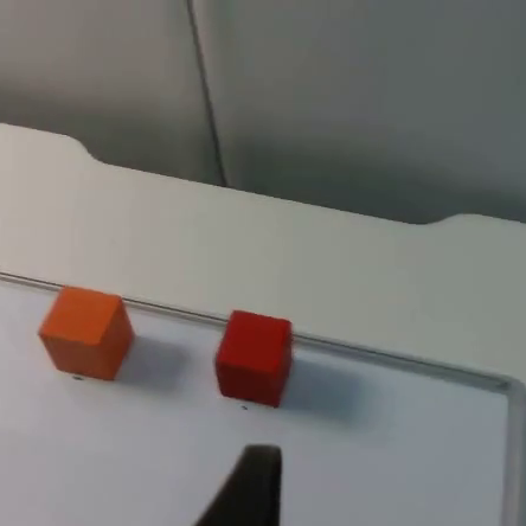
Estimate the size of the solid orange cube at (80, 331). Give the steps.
Real size ≈ 7.3 cm
Endpoints: (43, 324), (131, 342)
Size in pixels = √((131 - 43)² + (342 - 324)²) = 90 px
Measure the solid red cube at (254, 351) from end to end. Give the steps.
Real size ≈ 6.9 cm
Endpoints: (244, 400), (263, 315)
Size in pixels = √((263 - 244)² + (400 - 315)²) = 87 px
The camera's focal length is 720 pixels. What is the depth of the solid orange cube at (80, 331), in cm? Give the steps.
Distance from the camera = focal length · real size / size in pixels = 720 · 7.3 / 90 = 58.4 cm
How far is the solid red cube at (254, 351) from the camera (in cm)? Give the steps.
Distance from the camera = focal length · real size / size in pixels = 720 · 6.9 / 87 = 57.1 cm
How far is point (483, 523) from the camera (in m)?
0.516
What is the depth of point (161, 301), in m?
0.643
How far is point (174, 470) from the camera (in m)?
0.541
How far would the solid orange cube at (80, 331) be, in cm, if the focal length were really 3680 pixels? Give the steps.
Distance from the camera = focal length · real size / size in pixels = 3680 · 7.3 / 90 = 298.5 cm
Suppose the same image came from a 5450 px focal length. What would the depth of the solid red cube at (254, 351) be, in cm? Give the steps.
Distance from the camera = focal length · real size / size in pixels = 5450 · 6.9 / 87 = 432.2 cm
